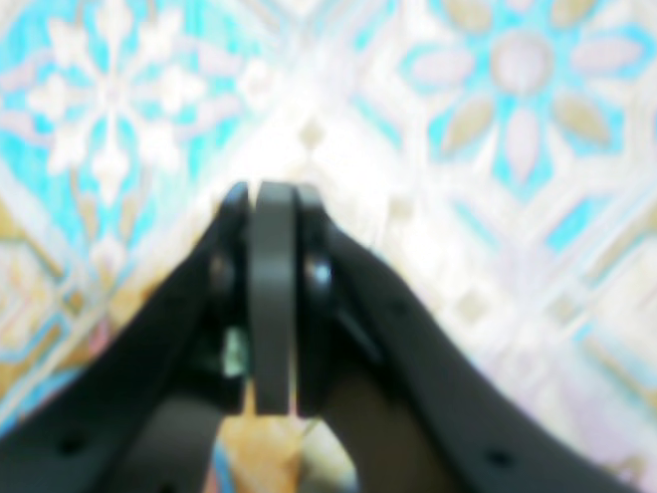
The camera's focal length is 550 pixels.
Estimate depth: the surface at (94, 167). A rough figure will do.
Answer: 17 cm
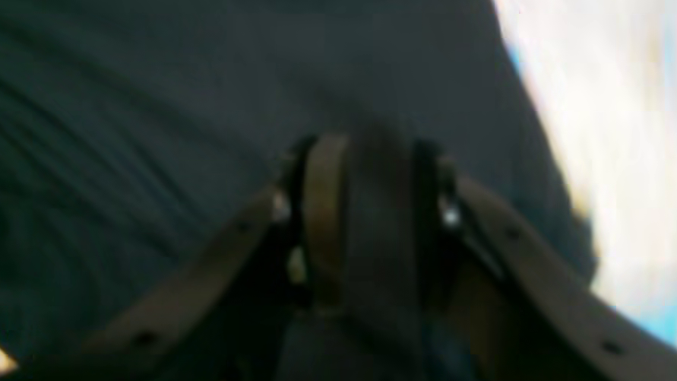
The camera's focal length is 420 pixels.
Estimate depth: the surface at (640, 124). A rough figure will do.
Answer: 17 cm
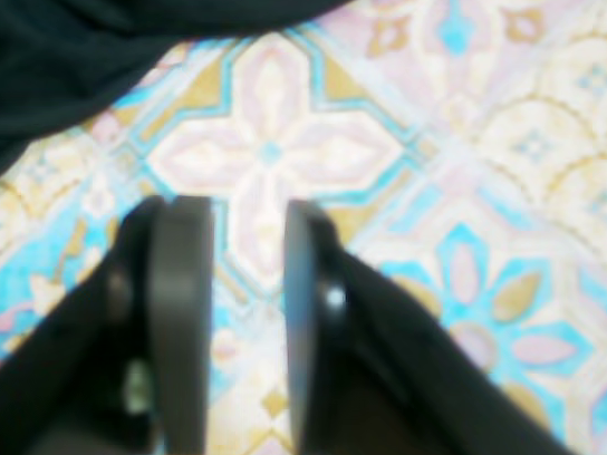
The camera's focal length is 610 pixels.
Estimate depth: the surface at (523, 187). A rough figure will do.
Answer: 20 cm
